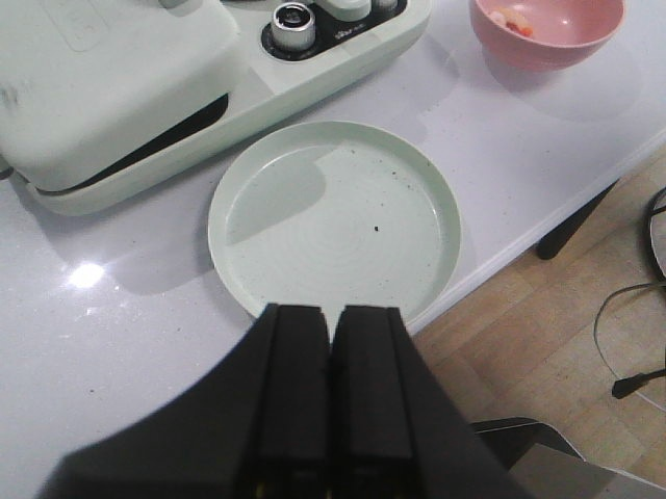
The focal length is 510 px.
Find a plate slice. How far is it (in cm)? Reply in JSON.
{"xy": [331, 215], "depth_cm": 39.2}
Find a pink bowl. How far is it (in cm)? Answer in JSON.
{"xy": [572, 28], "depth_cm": 48.3}
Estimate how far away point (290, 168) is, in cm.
40.8
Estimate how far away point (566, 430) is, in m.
1.081
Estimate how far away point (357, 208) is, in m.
0.396
